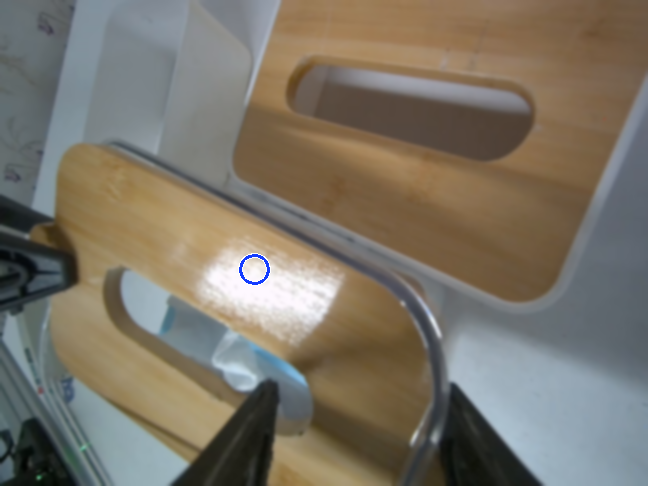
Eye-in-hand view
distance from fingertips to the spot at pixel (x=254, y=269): 5.4 cm
